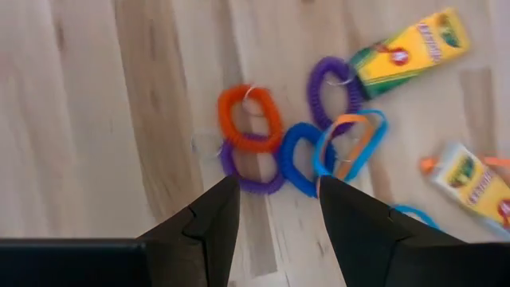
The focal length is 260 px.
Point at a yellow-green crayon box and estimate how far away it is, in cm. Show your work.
Position in the image: (390, 62)
Edge pixels: (400, 33), (419, 72)
Apparent span = sqrt((419 - 400)**2 + (72 - 33)**2) = 43 px
Real span ~ 3.5 cm
Depth = focal length * real span / apparent span = 260 * 3.5 / 43 = 21.2 cm
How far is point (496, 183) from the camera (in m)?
0.204
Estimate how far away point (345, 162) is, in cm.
20.5
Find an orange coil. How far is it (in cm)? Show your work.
Position in the image: (233, 96)
Edge pixels: (219, 118), (280, 118)
Apparent span = 280 - 219 = 61 px
Real span ~ 4.5 cm
Depth = focal length * real span / apparent span = 260 * 4.5 / 61 = 19.2 cm
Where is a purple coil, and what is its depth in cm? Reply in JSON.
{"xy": [331, 64], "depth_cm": 20.2}
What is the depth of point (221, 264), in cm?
7.5
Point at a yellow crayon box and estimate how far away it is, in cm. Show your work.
Position in the image: (460, 174)
Edge pixels: (463, 206), (491, 170)
Apparent span = sqrt((491 - 463)**2 + (206 - 170)**2) = 46 px
Real span ~ 3.7 cm
Depth = focal length * real span / apparent span = 260 * 3.7 / 46 = 20.9 cm
